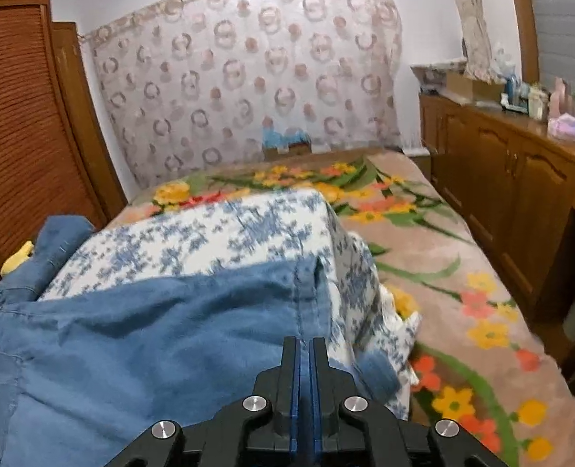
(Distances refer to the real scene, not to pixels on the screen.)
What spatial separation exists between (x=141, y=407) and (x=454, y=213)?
0.927m

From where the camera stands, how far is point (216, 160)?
2186mm

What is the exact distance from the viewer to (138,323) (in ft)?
0.769

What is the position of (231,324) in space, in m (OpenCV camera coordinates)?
(-0.040, 0.063, 0.199)

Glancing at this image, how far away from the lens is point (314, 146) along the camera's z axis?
82.65 inches

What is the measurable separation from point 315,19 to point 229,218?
1904mm

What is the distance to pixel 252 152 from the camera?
214.8 cm

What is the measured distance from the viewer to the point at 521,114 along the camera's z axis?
3.452 ft

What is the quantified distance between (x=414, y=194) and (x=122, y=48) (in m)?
2.286

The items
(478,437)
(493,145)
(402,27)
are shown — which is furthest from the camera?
(402,27)

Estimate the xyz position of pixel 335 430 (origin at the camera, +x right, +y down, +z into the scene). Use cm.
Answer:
(1.3, 5.3, 6.6)

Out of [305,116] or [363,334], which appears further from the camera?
[305,116]

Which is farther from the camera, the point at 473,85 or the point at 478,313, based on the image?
the point at 473,85

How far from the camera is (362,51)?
1.717 meters

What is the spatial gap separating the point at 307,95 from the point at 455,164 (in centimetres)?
108.6

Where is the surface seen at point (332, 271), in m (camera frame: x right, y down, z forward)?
(0.043, 0.036, 0.281)

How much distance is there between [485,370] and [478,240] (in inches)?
47.98

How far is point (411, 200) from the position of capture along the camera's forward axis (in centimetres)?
93.5

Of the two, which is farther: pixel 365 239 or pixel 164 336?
pixel 365 239

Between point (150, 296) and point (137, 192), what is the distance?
241.8 centimetres

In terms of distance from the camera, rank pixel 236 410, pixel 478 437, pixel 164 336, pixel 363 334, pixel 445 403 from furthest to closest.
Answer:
pixel 363 334, pixel 445 403, pixel 478 437, pixel 164 336, pixel 236 410

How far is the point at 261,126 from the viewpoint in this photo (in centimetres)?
205.9

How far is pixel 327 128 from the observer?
2.031 m
